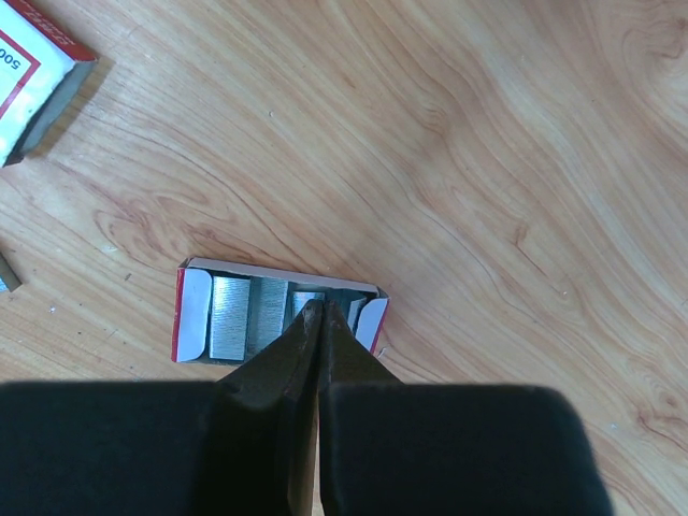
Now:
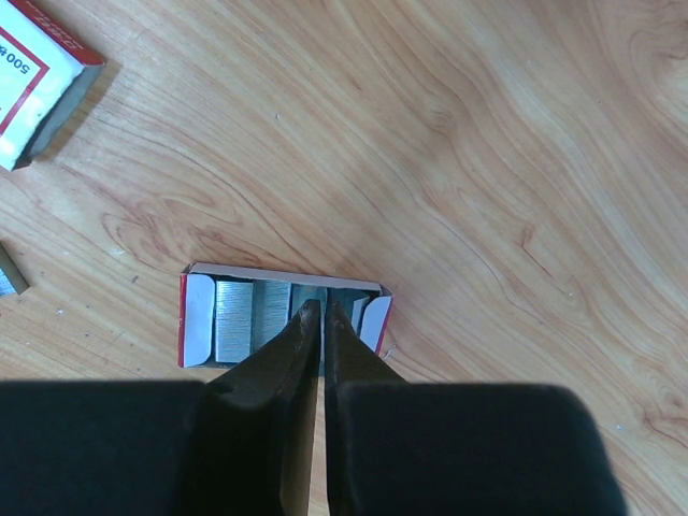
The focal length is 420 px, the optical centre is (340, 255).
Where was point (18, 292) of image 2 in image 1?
[10, 290]
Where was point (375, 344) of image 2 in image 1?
[370, 344]
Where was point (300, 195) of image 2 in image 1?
[294, 192]
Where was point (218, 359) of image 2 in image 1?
[212, 355]
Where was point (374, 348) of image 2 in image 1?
[369, 348]
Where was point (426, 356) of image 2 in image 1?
[420, 355]
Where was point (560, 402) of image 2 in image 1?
on the gripper
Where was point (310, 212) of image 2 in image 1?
[303, 210]
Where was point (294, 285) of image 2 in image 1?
[290, 283]
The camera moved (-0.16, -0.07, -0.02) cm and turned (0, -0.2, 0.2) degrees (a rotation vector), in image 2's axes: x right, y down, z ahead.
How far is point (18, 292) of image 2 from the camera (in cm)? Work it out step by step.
Same point in image 1: (10, 290)
Lens distortion: small
With the camera's turn undone = (10, 290) rotated by (0, 0.2, -0.2) degrees = (12, 291)
Disparity in x = 12 - 18 = -6 px, too small to triangulate
Depth by eye ≈ 13.9 cm
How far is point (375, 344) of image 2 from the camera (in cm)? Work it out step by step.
Same point in image 1: (370, 344)
Lens distortion: small
With the camera's turn undone = (370, 344) rotated by (0, 0.2, -0.2) degrees = (372, 344)
Disparity in x = 372 - 375 = -3 px, too small to triangulate
Depth by eye ≈ 15.9 cm
